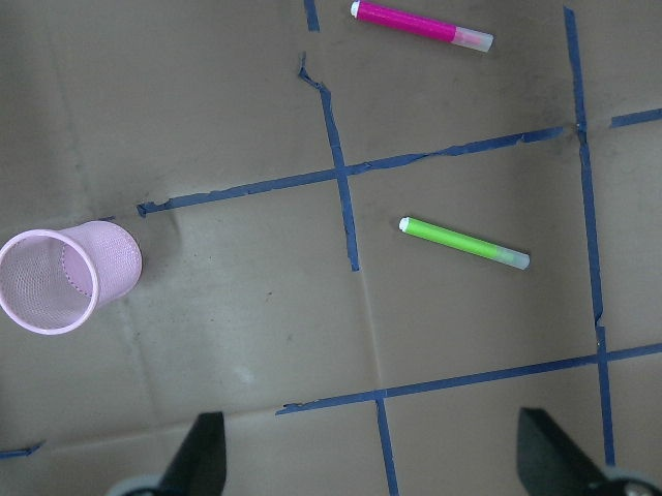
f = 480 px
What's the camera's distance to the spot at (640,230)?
47.9 centimeters
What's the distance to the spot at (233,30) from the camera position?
45.4 centimeters
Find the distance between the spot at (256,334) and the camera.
50.2 centimeters
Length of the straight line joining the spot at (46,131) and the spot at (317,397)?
38.6 centimeters
